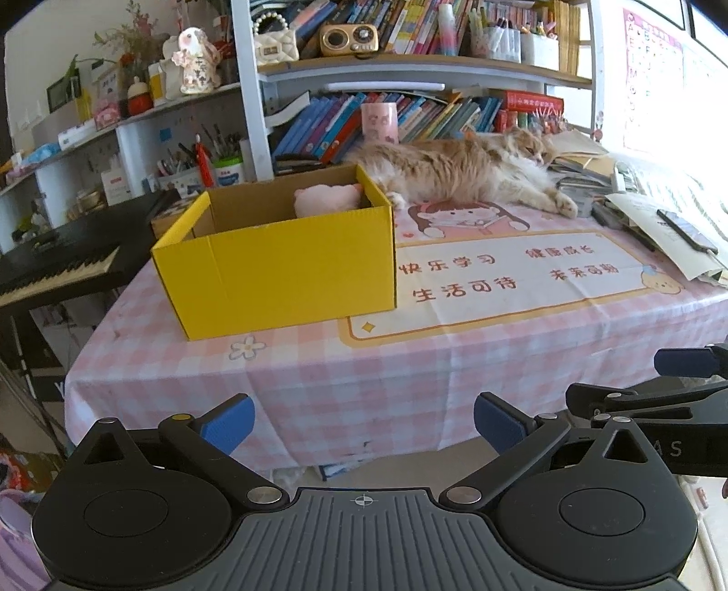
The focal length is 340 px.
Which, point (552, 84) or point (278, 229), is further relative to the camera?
point (552, 84)

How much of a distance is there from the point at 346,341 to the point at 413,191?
40.8 cm

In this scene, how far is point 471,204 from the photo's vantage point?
0.63 metres

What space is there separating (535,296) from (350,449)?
0.29 meters

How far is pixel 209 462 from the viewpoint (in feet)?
0.23

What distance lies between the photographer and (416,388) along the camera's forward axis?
0.34m

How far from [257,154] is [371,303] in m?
0.57

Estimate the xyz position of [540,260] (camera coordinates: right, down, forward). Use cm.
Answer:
(24.9, -7.5, 43.6)

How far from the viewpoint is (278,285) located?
0.32m

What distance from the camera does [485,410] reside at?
12.0 centimetres

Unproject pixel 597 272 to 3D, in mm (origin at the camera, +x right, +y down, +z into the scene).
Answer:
(332, -58, 403)

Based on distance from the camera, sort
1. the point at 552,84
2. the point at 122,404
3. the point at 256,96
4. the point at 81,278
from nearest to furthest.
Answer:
1. the point at 122,404
2. the point at 81,278
3. the point at 256,96
4. the point at 552,84

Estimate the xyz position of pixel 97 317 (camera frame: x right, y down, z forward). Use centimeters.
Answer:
(-95.7, 1.6, 93.3)

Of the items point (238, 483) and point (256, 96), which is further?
point (256, 96)

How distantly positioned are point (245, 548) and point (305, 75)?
3.027 ft

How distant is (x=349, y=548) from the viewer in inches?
1.83

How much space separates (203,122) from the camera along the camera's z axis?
0.86m

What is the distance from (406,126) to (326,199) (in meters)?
0.55

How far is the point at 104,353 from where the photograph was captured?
332 mm

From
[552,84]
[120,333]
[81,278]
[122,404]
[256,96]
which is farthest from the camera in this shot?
[552,84]

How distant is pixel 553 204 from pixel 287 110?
631 millimetres

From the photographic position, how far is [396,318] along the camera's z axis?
353mm

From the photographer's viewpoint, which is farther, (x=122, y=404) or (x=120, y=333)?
(x=120, y=333)
